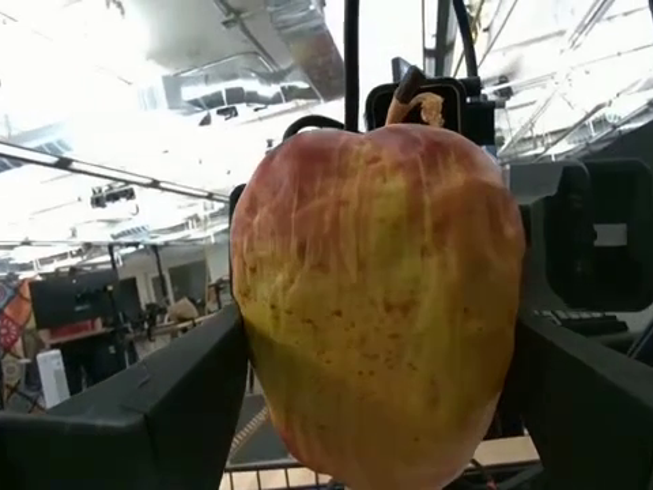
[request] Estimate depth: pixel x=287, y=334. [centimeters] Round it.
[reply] 9 cm
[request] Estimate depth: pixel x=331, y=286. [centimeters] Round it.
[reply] 9 cm
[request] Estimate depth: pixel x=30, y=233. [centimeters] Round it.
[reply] 456 cm
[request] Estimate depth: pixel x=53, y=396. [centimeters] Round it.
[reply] 319 cm
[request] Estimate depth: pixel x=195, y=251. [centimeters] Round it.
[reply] 509 cm
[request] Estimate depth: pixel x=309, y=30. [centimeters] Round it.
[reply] 293 cm
